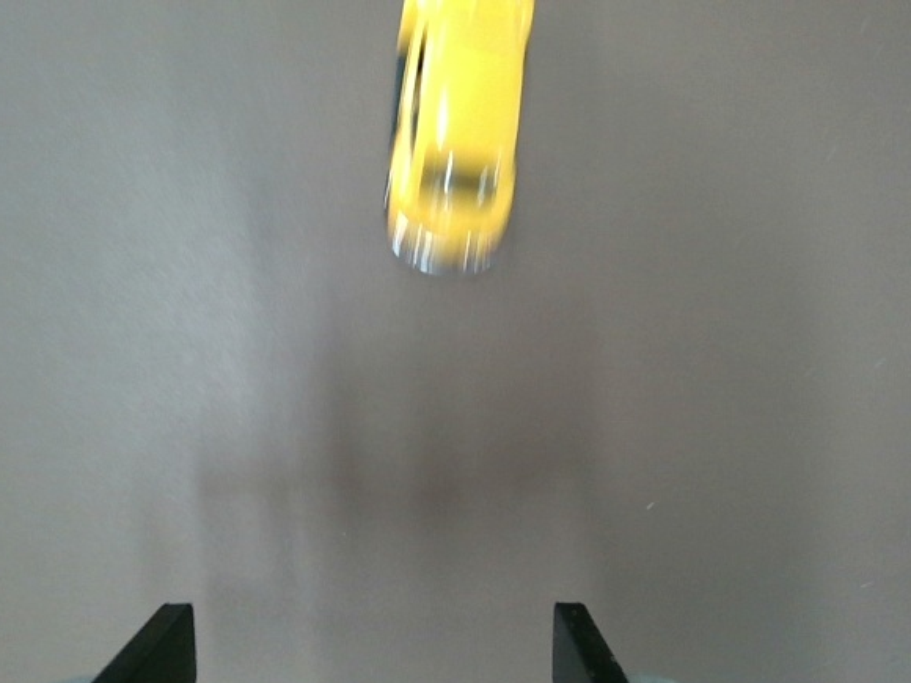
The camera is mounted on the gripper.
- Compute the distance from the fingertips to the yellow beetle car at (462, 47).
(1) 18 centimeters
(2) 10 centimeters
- 1
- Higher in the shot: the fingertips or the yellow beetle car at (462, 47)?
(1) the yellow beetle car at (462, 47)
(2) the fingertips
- 1
